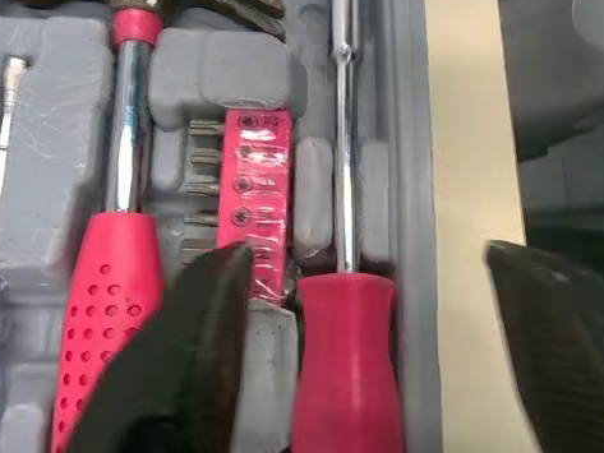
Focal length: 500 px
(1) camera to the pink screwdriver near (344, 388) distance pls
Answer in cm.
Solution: ~10 cm
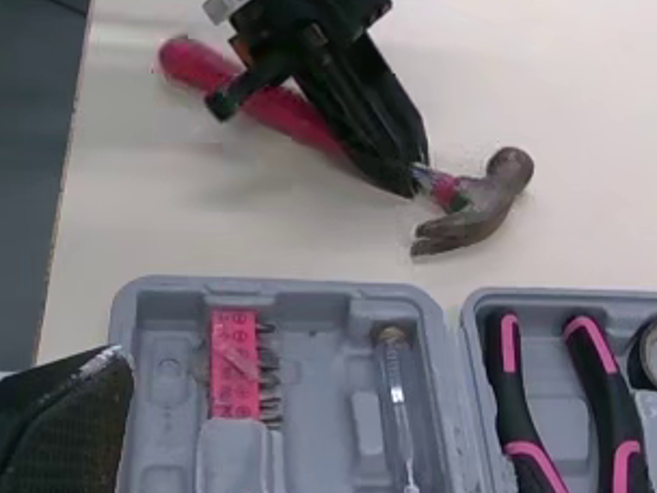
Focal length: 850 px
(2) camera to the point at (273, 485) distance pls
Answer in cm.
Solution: ~26 cm
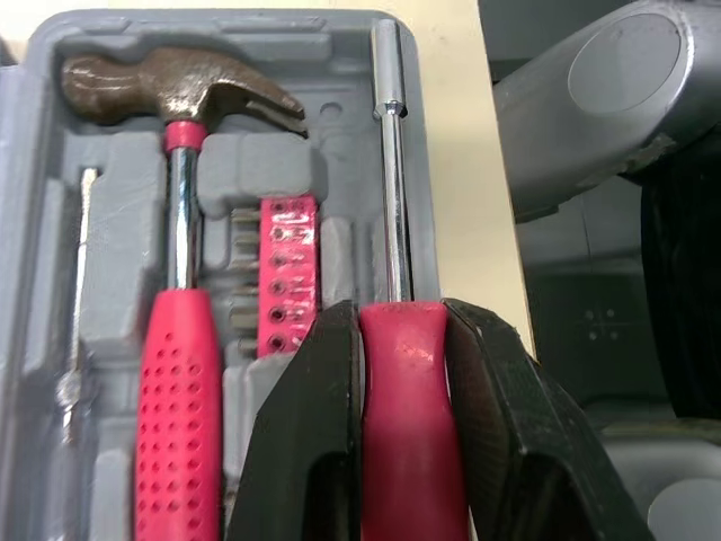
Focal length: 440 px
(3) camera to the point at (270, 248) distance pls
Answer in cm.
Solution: ~12 cm
